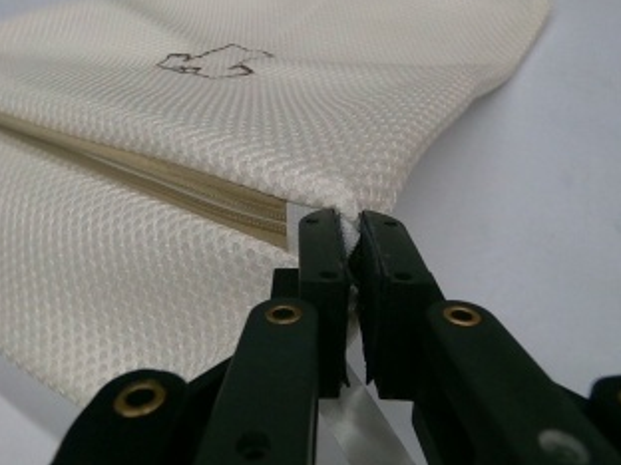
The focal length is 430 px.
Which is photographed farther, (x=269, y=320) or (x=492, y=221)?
(x=492, y=221)

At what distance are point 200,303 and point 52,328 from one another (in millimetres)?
53

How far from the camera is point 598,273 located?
0.167m

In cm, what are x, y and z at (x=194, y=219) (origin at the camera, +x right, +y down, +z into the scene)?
(-3.7, -0.4, 13.7)

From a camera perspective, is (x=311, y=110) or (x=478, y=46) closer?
(x=311, y=110)

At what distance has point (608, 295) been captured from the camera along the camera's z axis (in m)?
0.161

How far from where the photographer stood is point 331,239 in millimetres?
90

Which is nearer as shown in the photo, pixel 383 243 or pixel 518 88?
pixel 383 243

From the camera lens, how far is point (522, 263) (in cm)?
17.2

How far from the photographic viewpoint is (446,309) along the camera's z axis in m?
0.072

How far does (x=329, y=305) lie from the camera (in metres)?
0.077

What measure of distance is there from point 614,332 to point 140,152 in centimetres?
18.7

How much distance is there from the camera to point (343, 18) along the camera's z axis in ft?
0.978

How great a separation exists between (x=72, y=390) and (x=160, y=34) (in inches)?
9.36

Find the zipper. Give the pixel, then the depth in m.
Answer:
(190, 191), 0.155 m

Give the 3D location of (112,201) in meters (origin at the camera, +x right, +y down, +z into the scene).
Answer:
(-0.074, -0.012, 0.161)

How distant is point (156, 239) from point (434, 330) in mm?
98

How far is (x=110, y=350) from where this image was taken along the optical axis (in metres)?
0.119
